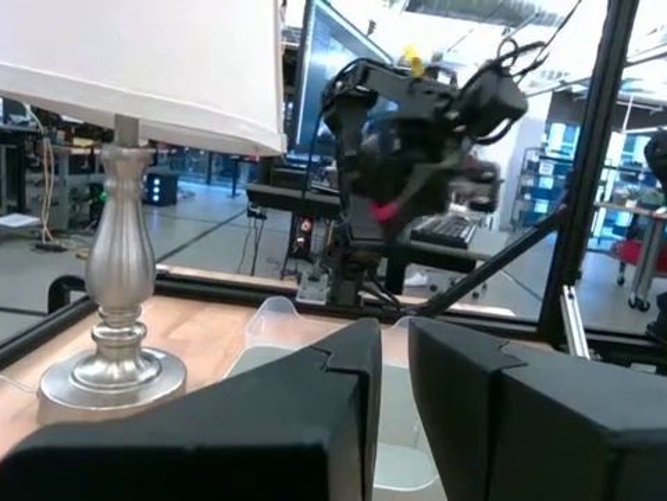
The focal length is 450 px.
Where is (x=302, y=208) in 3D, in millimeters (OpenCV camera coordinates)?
(-91, -125, 1337)

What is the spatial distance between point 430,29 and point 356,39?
3.687 meters

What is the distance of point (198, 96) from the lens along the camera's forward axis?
321 mm

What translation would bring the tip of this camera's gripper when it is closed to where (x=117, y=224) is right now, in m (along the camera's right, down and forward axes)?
(-0.207, -0.043, 0.299)

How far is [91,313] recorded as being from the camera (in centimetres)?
65.9

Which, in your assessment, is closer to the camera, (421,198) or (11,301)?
(421,198)

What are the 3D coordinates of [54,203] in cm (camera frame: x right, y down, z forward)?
(-275.4, -46.0, 451.9)

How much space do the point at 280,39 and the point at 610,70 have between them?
1.881ft

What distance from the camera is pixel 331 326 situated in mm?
715

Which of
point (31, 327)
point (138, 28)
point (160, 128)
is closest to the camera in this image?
point (138, 28)

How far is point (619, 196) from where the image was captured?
4693 mm

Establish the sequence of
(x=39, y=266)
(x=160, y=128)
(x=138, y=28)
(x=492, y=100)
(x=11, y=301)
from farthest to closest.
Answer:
(x=39, y=266), (x=11, y=301), (x=492, y=100), (x=160, y=128), (x=138, y=28)

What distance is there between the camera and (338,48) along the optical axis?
1.454 m

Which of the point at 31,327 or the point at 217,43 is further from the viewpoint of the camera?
the point at 31,327

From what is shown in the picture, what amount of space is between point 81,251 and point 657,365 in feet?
13.711

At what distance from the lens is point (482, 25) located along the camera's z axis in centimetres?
460.7

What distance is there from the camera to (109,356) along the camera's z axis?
17.06 inches

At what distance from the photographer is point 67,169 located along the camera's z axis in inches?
178.02

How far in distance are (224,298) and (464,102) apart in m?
0.503

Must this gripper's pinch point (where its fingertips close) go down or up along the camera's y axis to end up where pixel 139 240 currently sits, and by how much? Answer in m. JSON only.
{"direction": "up", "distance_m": 0.030}

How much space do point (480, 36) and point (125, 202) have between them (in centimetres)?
509.5

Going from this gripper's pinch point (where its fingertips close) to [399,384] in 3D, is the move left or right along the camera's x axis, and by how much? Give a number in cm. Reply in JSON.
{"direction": "right", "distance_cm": 5.0}

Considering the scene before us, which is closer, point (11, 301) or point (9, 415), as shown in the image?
point (9, 415)

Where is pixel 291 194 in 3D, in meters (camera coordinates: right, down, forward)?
(-0.125, -0.168, 1.352)

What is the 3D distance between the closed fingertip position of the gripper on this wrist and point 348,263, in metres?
0.651

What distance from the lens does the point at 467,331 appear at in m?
0.094

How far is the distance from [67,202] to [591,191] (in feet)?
15.932
